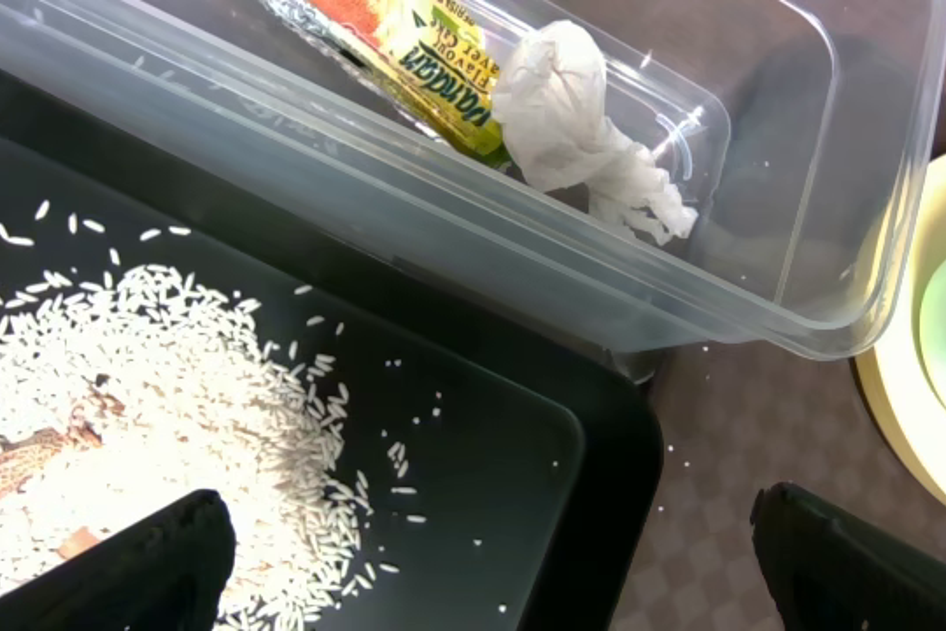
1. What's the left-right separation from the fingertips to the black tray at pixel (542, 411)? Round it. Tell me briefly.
2 centimeters right, more or less.
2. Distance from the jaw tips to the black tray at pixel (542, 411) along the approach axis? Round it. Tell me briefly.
Roughly 11 centimeters ahead of the tips.
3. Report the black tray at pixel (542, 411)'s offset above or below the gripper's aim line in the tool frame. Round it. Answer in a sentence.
The up/down offset of the black tray at pixel (542, 411) from the tool axis, in the gripper's own frame, is 5 centimeters down.
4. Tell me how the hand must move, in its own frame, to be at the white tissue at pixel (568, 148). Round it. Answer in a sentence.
3 centimeters right, 4 centimeters up and 12 centimeters forward to get there.
